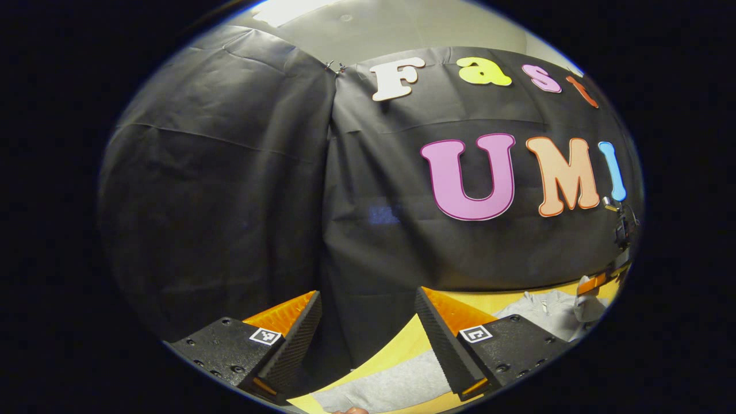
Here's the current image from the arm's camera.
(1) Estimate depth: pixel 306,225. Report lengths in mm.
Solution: 587 millimeters
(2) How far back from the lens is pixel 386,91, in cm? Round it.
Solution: 70 centimeters
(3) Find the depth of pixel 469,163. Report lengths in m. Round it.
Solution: 0.55 meters
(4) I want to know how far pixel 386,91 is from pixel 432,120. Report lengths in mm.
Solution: 301 millimeters
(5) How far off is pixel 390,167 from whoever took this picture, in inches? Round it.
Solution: 27 inches
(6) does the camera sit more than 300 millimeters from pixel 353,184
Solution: Yes
